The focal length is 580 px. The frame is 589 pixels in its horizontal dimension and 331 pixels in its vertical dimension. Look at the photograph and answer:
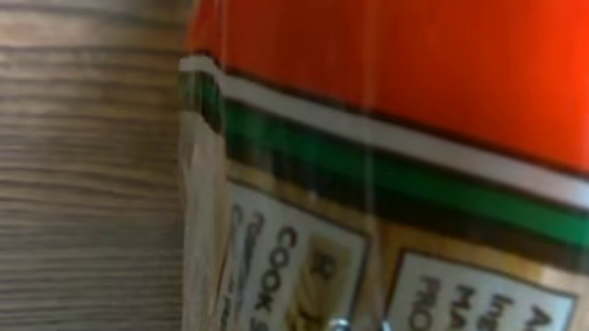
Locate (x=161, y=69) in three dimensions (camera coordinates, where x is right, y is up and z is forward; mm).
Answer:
(-44, 32, 201)

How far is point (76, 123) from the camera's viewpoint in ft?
0.656

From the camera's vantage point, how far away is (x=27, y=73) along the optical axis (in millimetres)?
197

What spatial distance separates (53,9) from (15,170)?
0.054 meters

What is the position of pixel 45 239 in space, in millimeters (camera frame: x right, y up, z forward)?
(-85, -26, 202)

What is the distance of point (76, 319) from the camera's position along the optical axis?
0.677ft

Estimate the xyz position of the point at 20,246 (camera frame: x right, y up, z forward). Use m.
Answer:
(-0.093, -0.028, 0.202)

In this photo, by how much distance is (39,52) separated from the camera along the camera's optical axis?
19.6 cm

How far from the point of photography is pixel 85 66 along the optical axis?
0.198 metres

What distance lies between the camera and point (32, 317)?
0.205 m

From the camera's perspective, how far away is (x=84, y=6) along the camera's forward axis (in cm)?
19.7

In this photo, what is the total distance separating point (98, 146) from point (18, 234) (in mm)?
40

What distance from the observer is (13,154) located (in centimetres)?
19.8

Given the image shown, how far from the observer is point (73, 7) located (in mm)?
196

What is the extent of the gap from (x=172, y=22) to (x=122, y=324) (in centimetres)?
10.8
